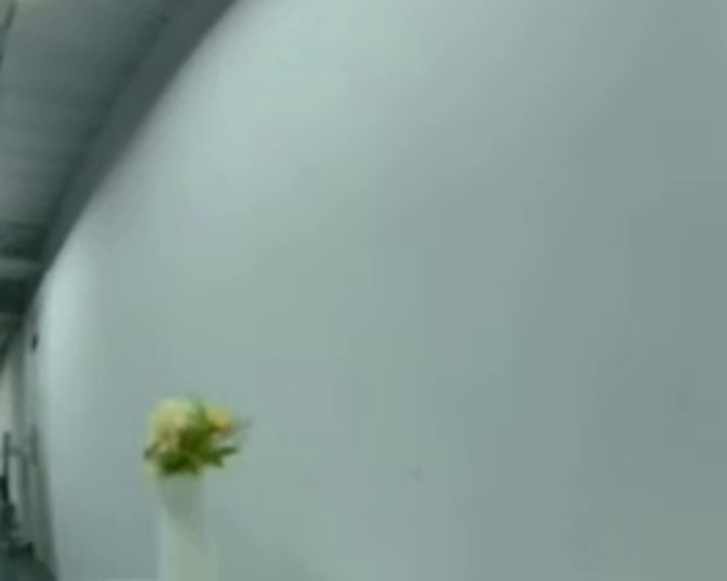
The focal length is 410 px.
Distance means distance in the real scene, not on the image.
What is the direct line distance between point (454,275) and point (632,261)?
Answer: 0.202 metres
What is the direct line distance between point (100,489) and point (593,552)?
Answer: 1.632 metres
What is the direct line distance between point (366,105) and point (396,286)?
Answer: 0.313 metres
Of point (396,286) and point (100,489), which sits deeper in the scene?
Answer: Point (100,489)
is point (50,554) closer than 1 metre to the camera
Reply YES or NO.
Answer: NO
